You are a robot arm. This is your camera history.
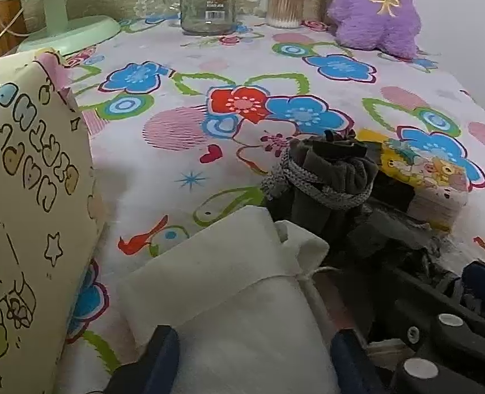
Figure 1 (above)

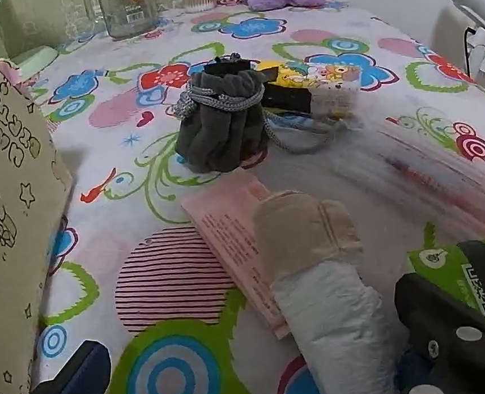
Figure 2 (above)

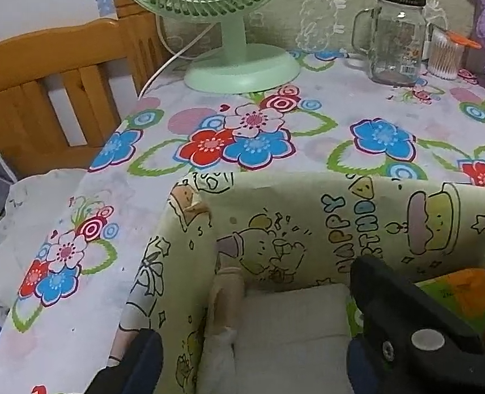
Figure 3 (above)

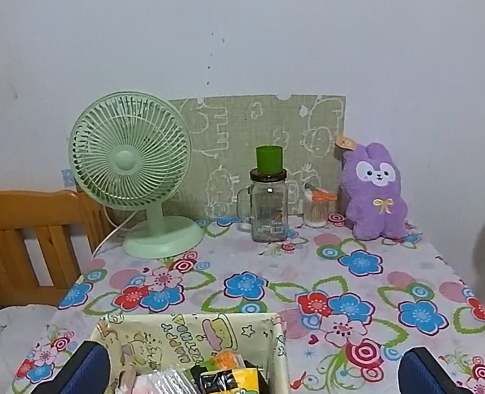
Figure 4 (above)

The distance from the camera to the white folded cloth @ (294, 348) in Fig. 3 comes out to 16.3 cm.
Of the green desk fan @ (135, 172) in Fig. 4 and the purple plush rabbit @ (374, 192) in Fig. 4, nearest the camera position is the green desk fan.
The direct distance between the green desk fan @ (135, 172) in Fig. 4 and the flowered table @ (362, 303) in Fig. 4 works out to 42.0 cm.
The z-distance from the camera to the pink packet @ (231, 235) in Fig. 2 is 15.2 cm.
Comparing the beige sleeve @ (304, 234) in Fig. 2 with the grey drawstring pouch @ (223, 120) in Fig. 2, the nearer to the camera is the beige sleeve.
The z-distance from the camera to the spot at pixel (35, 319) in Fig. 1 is 9.9 cm.
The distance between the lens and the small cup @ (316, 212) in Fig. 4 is 74.7 cm.
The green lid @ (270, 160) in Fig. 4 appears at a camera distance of 66.0 cm.
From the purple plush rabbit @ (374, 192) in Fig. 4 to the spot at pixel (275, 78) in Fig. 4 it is 32.3 cm.
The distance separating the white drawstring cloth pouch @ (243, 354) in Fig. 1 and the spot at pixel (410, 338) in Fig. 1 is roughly 5.2 cm.
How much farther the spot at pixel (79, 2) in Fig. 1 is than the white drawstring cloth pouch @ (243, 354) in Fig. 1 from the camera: 41.6 cm.
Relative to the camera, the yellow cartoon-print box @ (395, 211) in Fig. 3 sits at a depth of 16.1 cm.
